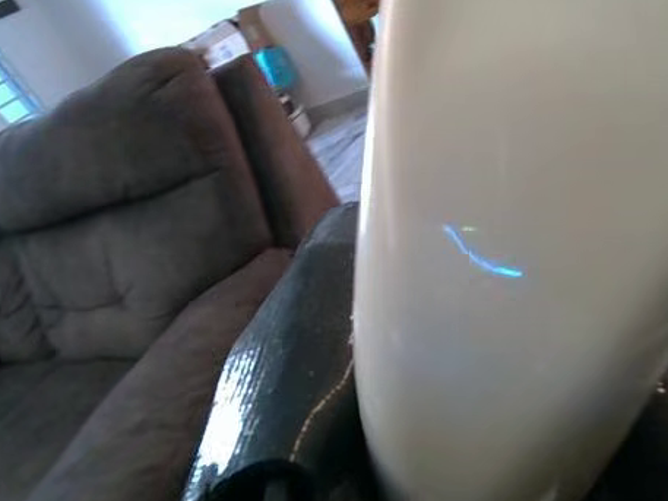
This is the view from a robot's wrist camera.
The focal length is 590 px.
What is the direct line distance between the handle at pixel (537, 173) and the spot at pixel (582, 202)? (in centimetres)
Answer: 0.6 cm.
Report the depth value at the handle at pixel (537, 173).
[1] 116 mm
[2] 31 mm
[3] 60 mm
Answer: [3] 60 mm
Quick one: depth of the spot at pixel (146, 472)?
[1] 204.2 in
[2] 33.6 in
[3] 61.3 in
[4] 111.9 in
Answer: [2] 33.6 in
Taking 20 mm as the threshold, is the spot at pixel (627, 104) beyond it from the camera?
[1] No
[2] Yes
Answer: [2] Yes
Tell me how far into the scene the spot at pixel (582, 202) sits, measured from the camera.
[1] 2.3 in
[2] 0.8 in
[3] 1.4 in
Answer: [1] 2.3 in
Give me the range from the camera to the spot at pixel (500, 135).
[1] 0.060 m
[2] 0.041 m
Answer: [1] 0.060 m
